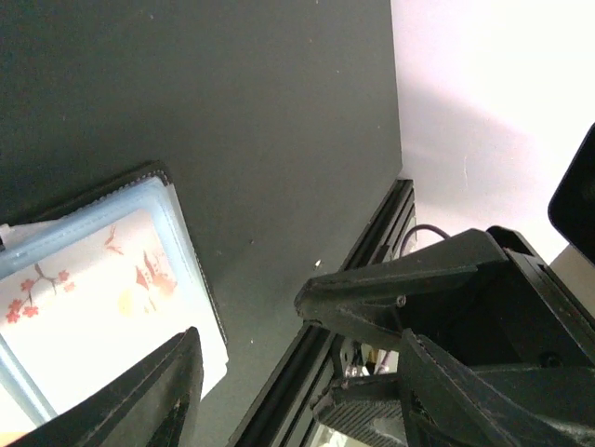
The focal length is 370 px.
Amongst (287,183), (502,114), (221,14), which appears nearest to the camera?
(221,14)

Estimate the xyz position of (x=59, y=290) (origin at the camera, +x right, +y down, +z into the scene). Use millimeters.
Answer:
(-73, 19, 110)

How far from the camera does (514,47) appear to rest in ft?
1.633

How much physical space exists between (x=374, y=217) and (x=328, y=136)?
0.616 ft

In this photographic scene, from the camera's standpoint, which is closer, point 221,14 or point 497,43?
point 221,14

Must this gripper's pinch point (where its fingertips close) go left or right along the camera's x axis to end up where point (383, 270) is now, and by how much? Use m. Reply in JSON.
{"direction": "right", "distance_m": 0.029}

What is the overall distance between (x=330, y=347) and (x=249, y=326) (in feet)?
0.433

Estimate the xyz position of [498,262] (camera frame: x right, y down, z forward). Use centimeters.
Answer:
(7.5, 1.3, 13.6)

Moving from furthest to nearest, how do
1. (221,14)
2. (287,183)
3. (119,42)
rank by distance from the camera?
(287,183), (221,14), (119,42)

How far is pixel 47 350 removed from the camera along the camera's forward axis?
108mm

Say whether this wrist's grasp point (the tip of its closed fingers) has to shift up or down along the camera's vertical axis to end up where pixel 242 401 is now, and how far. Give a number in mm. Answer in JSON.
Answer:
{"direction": "down", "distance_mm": 71}

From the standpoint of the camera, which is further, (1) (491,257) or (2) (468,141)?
(2) (468,141)

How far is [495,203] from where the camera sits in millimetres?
605

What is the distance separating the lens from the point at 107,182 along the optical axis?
0.133 metres

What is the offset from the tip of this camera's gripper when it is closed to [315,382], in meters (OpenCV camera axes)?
(0.014, 0.099, 0.212)

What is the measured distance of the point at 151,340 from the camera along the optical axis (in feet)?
0.462

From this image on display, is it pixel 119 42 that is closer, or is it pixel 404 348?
pixel 404 348

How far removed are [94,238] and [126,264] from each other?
1.5cm

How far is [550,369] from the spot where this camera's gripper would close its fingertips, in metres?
0.072

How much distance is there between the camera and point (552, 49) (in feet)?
1.583

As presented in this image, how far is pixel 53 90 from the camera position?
0.379 ft

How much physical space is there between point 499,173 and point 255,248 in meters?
0.511

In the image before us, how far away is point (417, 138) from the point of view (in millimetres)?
607

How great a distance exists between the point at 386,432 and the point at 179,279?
96 millimetres

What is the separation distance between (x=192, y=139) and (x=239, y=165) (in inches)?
1.48

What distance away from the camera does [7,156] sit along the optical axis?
0.105 meters

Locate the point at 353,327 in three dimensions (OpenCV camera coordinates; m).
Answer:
(0.022, 0.039, 0.143)
